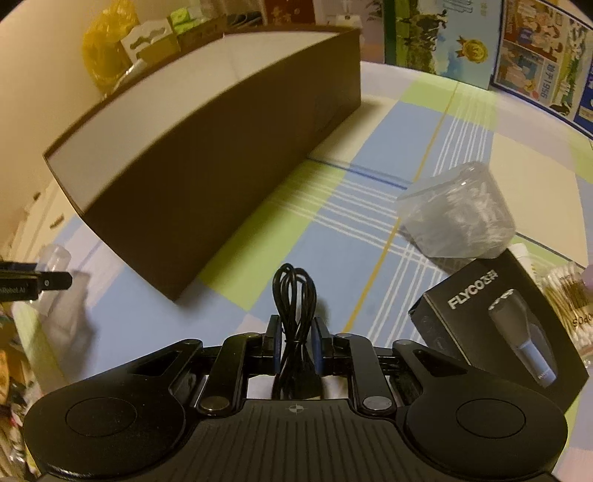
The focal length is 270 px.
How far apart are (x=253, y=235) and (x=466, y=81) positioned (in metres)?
0.458

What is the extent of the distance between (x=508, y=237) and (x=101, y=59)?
5.340ft

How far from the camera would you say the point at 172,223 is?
18.1 cm

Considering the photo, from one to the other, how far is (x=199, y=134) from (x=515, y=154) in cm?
35.5

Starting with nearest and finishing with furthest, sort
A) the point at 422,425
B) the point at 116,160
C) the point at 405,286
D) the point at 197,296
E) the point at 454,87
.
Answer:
the point at 422,425 → the point at 405,286 → the point at 197,296 → the point at 116,160 → the point at 454,87

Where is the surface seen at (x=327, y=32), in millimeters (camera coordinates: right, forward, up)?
(40, 262, 278)

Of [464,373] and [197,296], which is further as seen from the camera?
[197,296]

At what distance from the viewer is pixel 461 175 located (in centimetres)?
13.8

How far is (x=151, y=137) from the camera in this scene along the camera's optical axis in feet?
1.135

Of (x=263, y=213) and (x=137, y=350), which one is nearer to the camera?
(x=137, y=350)

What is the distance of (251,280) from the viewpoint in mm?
218

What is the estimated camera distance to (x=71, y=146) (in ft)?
0.808

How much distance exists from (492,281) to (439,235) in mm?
50

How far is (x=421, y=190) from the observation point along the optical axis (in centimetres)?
17.5

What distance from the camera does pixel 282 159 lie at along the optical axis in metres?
0.254

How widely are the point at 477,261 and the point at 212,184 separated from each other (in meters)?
0.193

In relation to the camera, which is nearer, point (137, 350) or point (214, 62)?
point (137, 350)

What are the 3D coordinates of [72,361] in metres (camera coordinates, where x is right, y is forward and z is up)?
(-0.225, 0.198, -0.106)

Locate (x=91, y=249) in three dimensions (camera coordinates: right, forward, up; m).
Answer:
(-0.246, 0.271, 0.008)

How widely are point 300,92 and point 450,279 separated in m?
0.200

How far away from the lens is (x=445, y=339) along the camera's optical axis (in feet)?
0.452

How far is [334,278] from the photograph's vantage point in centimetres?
20.9

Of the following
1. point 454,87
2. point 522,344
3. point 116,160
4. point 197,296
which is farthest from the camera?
point 454,87
